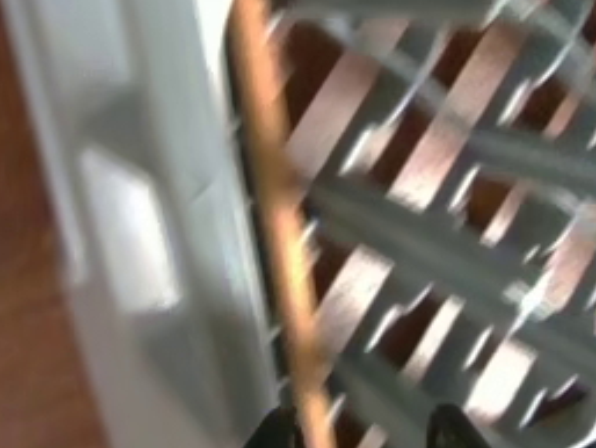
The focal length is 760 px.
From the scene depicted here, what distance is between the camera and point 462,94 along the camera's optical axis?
0.222 meters

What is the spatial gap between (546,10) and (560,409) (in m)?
0.153

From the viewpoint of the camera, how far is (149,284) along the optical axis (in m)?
0.135

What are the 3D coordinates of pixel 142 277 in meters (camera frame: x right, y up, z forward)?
(-0.026, -0.009, 0.135)

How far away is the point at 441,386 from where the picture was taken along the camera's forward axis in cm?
24.6

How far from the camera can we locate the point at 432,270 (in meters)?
0.150

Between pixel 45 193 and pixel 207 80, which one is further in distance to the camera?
pixel 45 193

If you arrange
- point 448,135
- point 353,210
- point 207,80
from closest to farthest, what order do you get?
point 207,80
point 353,210
point 448,135

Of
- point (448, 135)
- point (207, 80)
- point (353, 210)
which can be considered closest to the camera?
point (207, 80)

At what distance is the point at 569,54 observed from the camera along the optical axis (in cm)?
21.5

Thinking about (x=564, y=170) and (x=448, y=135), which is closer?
(x=564, y=170)

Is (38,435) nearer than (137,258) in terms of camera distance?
No

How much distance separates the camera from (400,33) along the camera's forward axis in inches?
7.68

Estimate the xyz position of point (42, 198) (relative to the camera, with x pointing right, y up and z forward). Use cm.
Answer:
(-6.0, 0.6, 18.4)

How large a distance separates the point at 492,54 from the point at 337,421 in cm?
12.2

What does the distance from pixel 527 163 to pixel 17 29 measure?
5.01 inches

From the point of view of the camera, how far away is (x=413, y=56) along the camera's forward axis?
7.52 inches

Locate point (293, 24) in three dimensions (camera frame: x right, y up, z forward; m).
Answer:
(-0.001, 0.052, 0.193)

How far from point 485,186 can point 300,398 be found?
3.58 inches

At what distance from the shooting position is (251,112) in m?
0.174

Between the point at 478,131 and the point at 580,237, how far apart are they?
68mm

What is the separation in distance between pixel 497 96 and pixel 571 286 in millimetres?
83

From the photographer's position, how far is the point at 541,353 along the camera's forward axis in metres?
0.213
